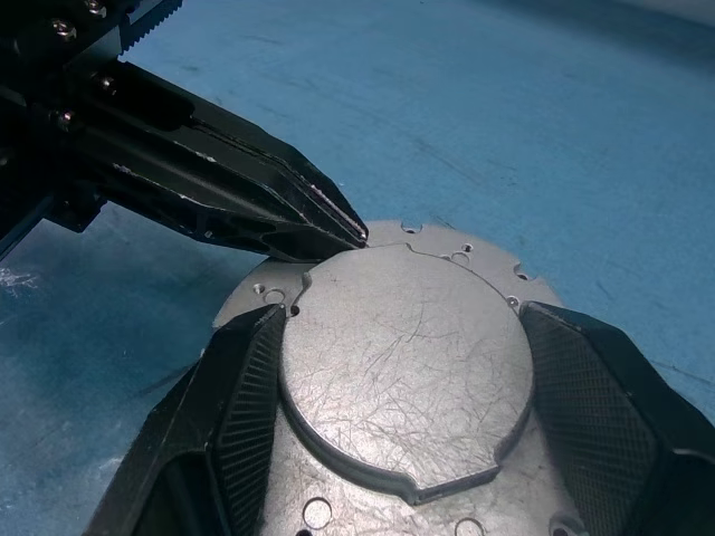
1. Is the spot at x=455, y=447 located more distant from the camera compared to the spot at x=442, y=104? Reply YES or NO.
NO.
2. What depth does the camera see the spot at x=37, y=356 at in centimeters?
13.2 centimeters.
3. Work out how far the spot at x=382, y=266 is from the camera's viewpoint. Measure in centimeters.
11.0 centimeters.
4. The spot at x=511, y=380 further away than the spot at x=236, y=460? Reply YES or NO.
YES.
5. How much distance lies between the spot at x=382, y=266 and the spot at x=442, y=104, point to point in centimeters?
17.3 centimeters.
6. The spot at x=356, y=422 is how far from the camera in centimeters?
8.5 centimeters.
